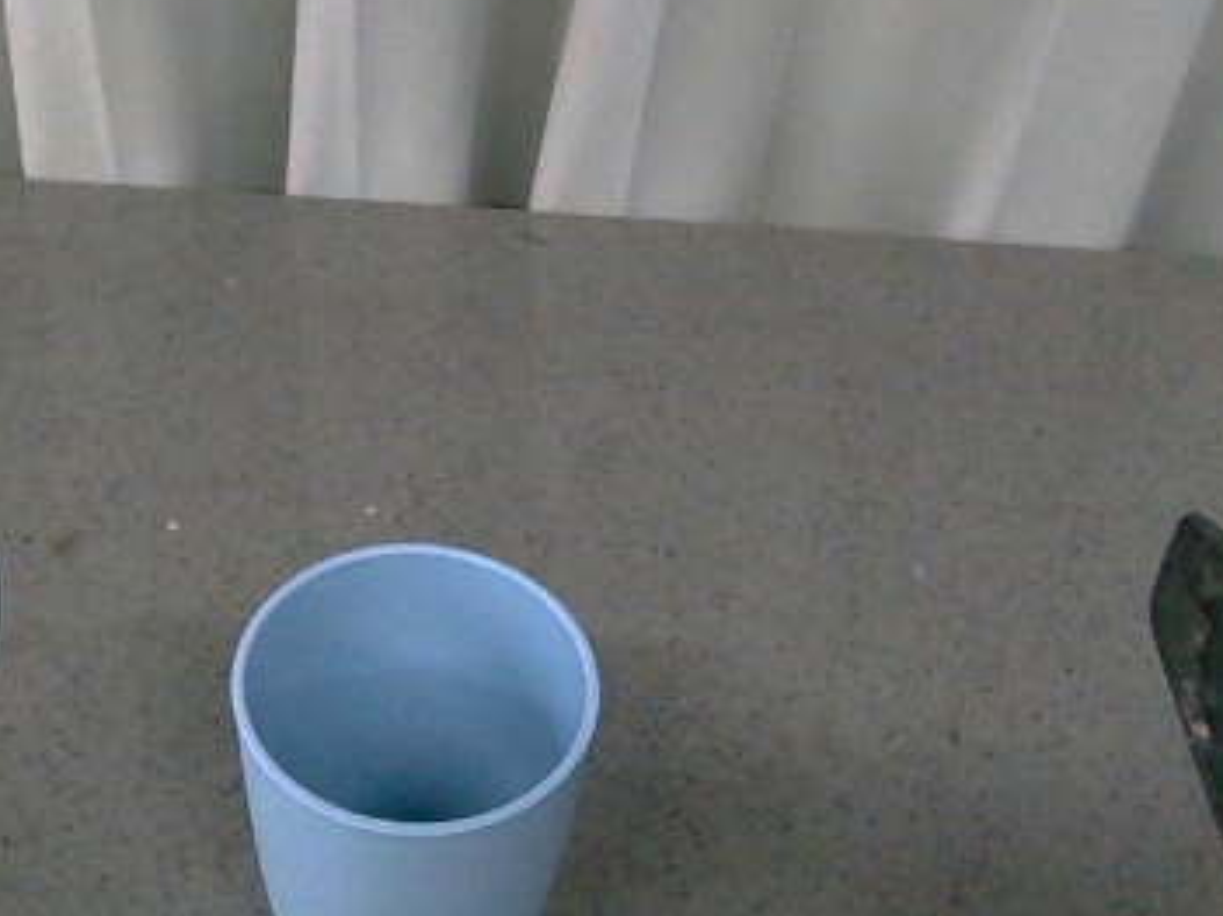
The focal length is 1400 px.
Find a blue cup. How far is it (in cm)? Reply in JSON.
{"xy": [416, 687], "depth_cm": 34.8}
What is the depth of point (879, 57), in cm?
62.1
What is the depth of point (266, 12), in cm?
65.2
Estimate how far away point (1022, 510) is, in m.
0.495
